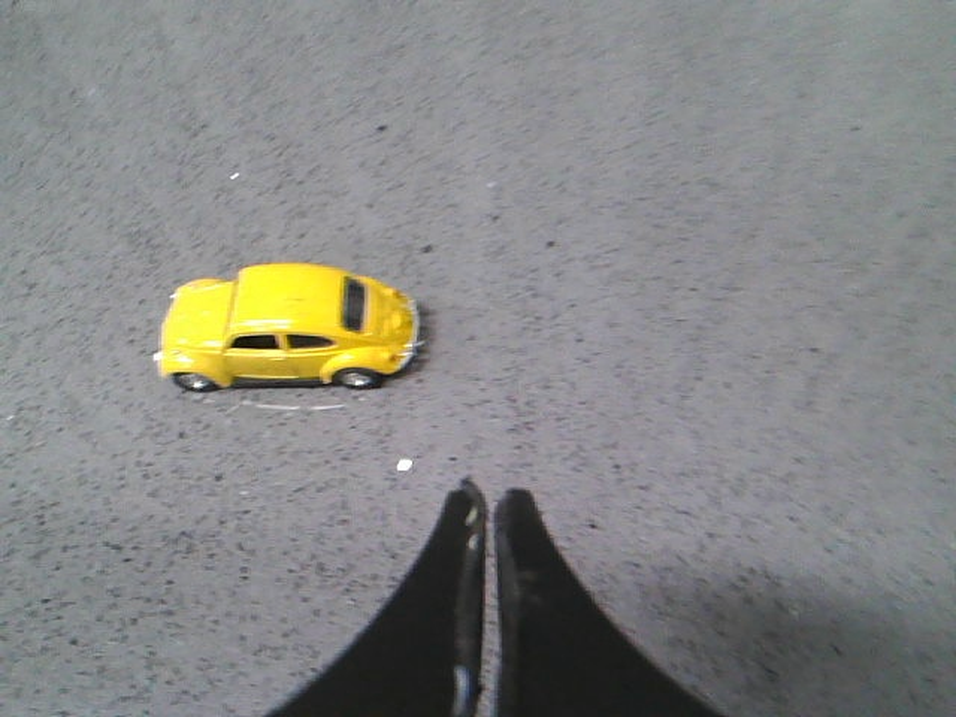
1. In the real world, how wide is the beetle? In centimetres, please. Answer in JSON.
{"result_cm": 5.0}
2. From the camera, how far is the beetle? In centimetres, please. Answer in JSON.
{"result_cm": 29.2}
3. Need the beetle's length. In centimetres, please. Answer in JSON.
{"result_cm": 10.7}
